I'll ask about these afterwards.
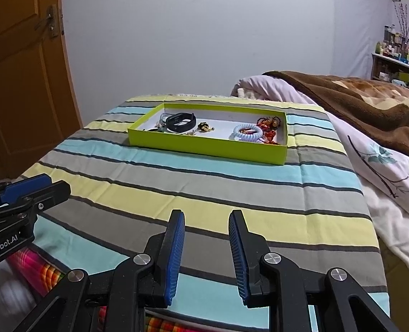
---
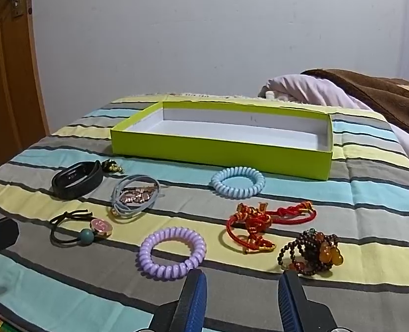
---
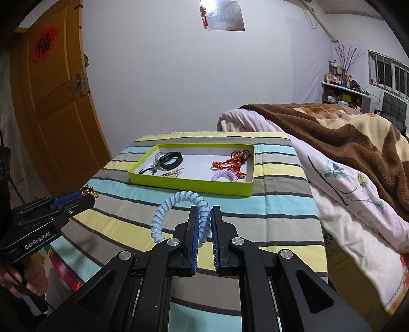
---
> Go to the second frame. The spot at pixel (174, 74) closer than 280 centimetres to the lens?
Yes.
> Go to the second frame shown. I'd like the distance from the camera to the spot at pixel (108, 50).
135.9 centimetres.
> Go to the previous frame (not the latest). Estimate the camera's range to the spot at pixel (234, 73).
152.2 centimetres.
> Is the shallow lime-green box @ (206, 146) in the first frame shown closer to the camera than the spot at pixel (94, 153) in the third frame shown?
Yes.
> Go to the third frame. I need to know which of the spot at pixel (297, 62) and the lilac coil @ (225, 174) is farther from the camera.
The spot at pixel (297, 62).
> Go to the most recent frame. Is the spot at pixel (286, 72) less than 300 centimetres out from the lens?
Yes.
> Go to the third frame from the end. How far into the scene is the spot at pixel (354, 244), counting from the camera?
19.3 centimetres.
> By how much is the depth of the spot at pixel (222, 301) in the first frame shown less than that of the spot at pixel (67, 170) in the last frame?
86.6 centimetres.
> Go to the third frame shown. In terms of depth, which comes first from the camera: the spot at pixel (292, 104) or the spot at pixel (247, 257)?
The spot at pixel (247, 257).
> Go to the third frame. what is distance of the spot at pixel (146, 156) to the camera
41.3 centimetres.
